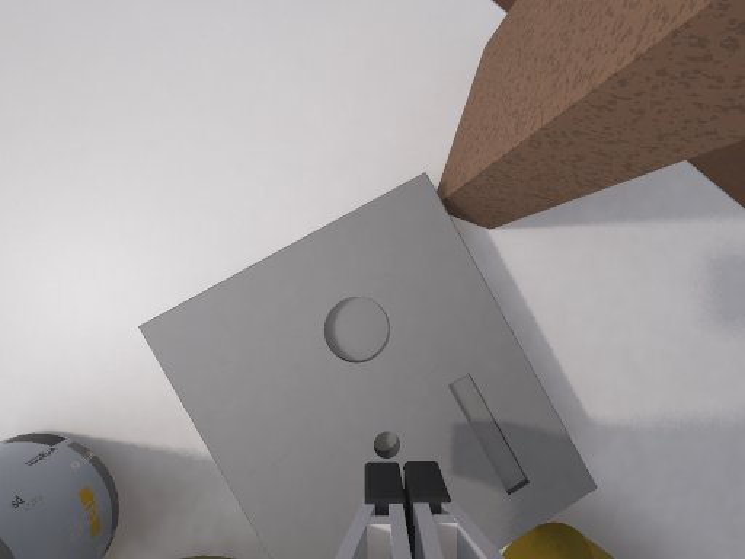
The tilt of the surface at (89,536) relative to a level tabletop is 90 degrees.
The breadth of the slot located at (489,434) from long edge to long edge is 1.0 cm.
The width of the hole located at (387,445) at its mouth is 1.0 cm.
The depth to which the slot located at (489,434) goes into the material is 0.4 cm.
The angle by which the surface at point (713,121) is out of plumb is 0 degrees.
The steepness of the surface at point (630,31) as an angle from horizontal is 90 degrees.
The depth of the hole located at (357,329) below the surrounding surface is 0.7 cm.
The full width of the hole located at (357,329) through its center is 2.5 cm.
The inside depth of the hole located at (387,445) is 1.0 cm.
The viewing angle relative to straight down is 6 degrees.
